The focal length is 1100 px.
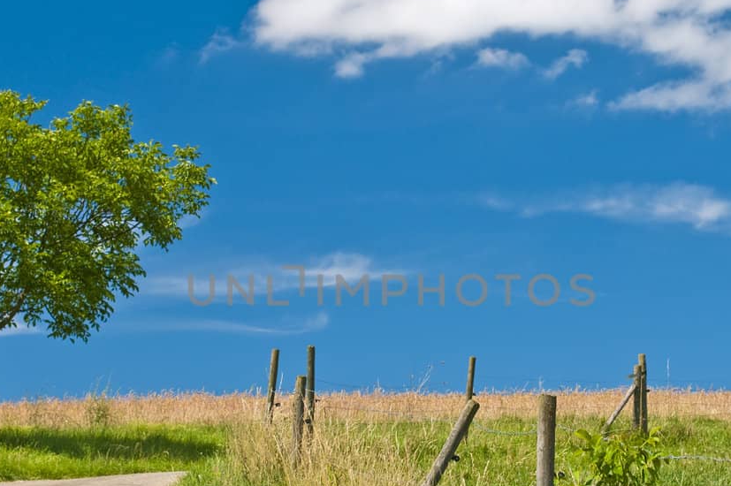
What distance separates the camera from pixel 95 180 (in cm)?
3064

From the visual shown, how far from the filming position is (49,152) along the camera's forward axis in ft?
103

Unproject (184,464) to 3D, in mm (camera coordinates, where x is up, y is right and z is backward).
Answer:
(-5625, -4595, -27901)

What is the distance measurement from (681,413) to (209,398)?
16517mm

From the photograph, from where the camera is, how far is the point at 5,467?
23758mm

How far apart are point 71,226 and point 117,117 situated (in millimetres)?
3794

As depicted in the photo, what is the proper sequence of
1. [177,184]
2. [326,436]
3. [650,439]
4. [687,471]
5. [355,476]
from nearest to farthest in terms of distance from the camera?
[650,439] → [355,476] → [326,436] → [687,471] → [177,184]

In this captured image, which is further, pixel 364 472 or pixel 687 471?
pixel 687 471

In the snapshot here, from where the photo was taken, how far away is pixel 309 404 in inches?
618

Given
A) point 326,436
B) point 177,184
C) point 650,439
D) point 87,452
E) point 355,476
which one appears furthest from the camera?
point 177,184

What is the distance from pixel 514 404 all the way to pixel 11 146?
693 inches

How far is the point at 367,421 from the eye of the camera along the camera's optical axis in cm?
1856

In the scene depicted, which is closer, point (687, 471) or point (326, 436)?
point (326, 436)

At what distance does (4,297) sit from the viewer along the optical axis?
101 feet

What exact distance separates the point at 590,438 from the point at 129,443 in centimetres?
2440

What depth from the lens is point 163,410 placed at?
125 feet

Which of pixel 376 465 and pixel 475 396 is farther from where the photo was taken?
pixel 475 396

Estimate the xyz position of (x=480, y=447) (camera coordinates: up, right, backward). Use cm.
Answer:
(-439, 246, -2346)

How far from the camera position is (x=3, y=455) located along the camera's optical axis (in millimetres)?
25050

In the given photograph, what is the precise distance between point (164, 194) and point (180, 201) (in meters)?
0.78

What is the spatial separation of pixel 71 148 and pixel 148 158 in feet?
7.27

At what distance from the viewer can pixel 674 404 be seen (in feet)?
123

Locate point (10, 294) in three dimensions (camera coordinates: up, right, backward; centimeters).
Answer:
(-145, -983, -3074)
